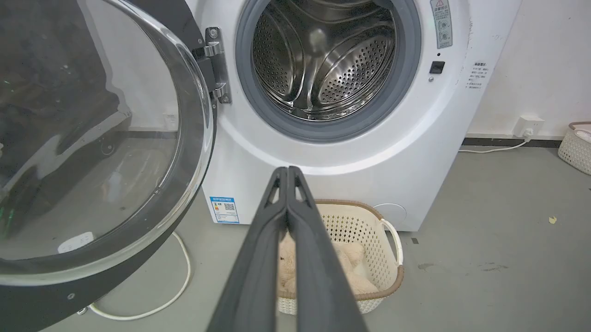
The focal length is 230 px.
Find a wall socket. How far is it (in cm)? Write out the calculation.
Location: (528, 122)
Endpoints: (517, 121), (538, 132)
Span in the image = √((538 - 517)² + (132 - 121)²) = 24 px
Real span ≈ 10.5 cm
Distance from the camera = focal length · real span / span in the image = 230 · 10.5 / 24 = 100.6 cm
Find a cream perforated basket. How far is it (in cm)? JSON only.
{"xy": [353, 220], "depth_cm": 60.1}
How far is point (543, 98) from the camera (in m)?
0.928
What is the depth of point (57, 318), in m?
0.264
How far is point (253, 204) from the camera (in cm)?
62.5
